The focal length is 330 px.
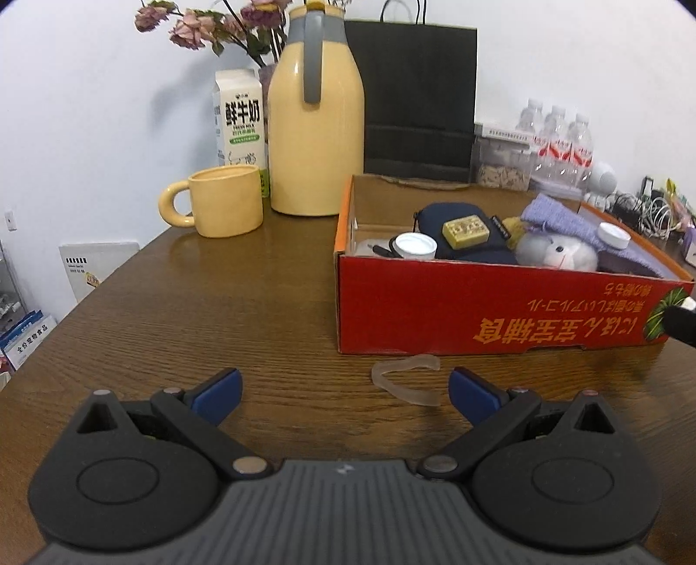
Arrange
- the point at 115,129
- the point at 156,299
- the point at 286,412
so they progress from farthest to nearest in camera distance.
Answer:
the point at 115,129 → the point at 156,299 → the point at 286,412

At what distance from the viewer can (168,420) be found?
0.239 ft

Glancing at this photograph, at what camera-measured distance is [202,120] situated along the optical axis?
0.60 meters

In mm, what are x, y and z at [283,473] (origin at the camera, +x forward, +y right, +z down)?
(56, -12, 36)

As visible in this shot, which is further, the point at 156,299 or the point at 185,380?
the point at 156,299

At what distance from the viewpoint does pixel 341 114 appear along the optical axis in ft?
1.24

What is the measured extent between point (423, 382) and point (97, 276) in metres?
1.09

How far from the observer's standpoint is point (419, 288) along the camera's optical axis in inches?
6.86

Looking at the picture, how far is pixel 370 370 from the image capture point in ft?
0.64

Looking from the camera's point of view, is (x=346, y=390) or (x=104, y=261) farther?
(x=104, y=261)

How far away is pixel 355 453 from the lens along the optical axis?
5.71 inches

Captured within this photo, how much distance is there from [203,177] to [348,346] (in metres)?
0.33

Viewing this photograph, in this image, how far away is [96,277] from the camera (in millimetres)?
840

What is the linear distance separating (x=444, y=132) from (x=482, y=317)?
0.42 meters

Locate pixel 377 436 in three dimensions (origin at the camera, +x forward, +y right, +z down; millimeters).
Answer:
(154, 16, 75)

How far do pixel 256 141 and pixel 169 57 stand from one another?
39.5 cm

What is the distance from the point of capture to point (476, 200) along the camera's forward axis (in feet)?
1.20

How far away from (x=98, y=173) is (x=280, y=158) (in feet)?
2.22

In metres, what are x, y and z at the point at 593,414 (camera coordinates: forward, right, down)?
(0.073, 0.076, 0.038)

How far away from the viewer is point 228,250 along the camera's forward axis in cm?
34.8

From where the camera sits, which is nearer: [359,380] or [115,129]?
[359,380]

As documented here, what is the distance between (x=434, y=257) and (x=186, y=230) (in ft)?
1.13

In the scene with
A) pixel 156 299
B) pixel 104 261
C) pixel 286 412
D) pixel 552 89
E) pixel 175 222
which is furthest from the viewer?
pixel 104 261
